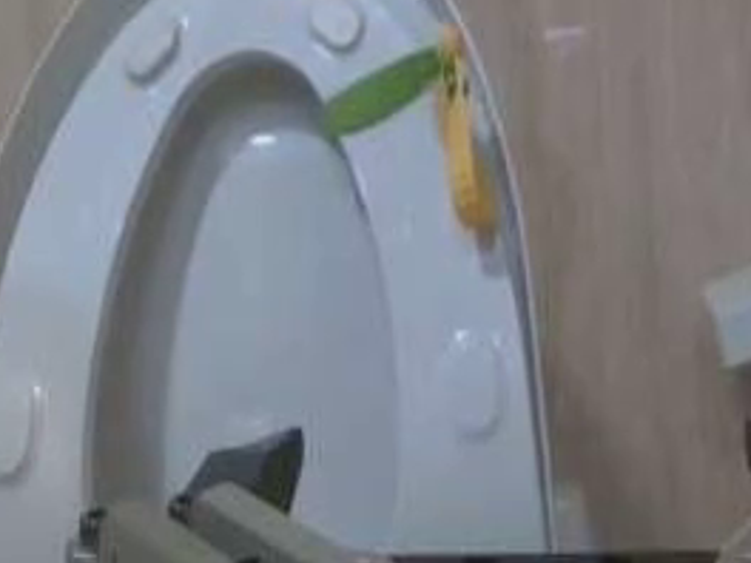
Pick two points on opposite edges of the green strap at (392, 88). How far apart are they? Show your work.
True size ≈ 8.1 cm
Edges: (329, 124), (440, 61)
Size in pixels = √((440 − 329)² + (124 − 61)²) = 128 px
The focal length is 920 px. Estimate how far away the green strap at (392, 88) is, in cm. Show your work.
Distance = focal length × true size ÷ size in pixels = 920 × 8.1 ÷ 128 = 58.2 cm
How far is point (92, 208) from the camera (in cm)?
62.3
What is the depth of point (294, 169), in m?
0.648
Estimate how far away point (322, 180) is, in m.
0.644
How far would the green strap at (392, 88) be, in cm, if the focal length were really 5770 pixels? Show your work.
Distance = focal length × true size ÷ size in pixels = 5770 × 8.1 ÷ 128 = 365.1 cm
